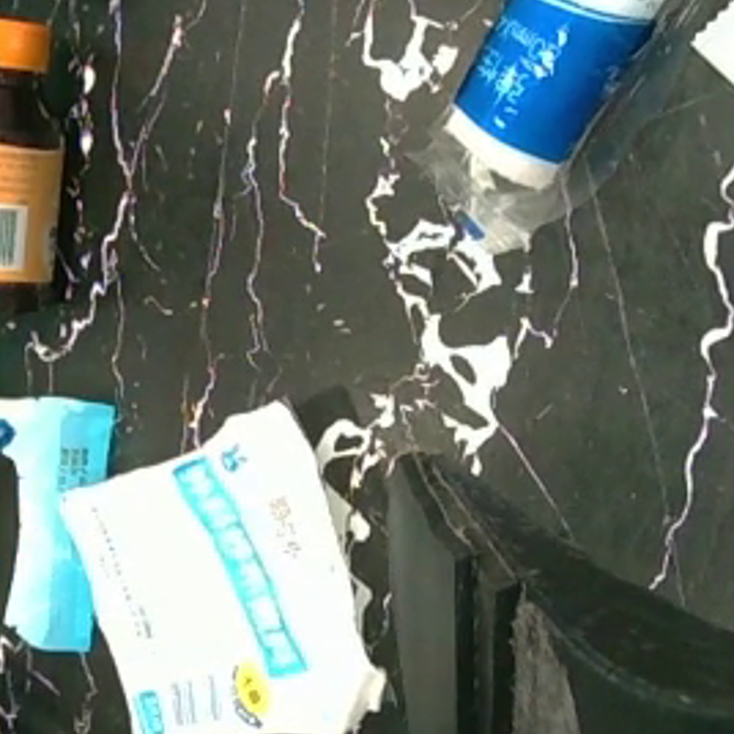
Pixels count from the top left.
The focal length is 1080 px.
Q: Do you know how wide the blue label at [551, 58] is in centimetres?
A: 2.9
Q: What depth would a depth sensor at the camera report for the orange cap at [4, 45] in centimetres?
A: 35.9
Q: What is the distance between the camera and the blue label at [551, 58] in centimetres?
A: 23.3
